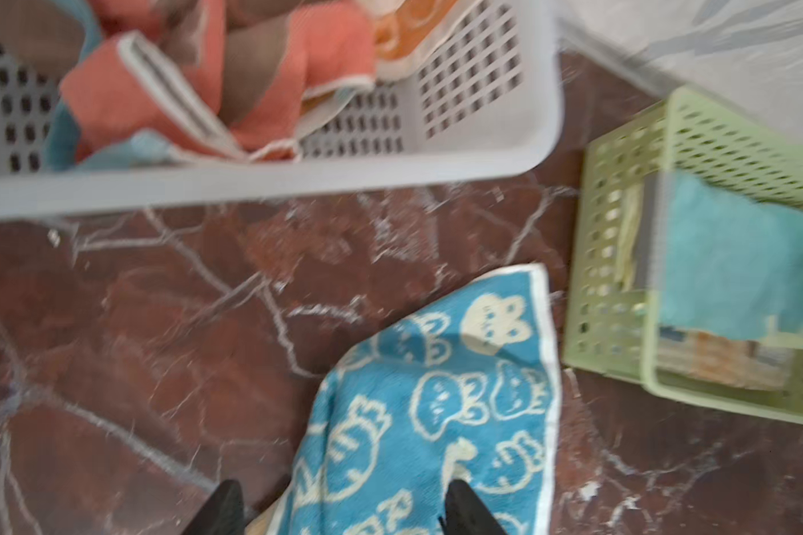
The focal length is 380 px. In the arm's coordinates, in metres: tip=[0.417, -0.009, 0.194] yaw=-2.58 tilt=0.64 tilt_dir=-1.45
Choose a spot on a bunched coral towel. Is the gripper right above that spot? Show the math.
Bunched coral towel: pixel (274, 75)
Going straight down, the gripper lands at: (261, 394)
Offset right in the picture ≈ -0.003 m
Offset up in the picture ≈ 0.178 m
Picture right, in the arm's axes = (cos(yaw), sin(yaw)) = (cos(-2.58), sin(-2.58)) = (-0.846, -0.533)
Picture up, in the arm's axes = (-sin(yaw), cos(yaw)) = (0.533, -0.846)
Move = offset right * picture right + offset up * picture up = -0.003 * (-0.846, -0.533) + 0.178 * (0.533, -0.846) = (0.097, -0.149) m
Target = tip + move = (0.417, -0.009) + (0.097, -0.149) = (0.514, -0.158) m
Length of the move = sqrt(0.097^2 + (-0.149)^2) = 0.178 m
Lined up (within 0.02 m)? 0.178 >= 0.02, so no
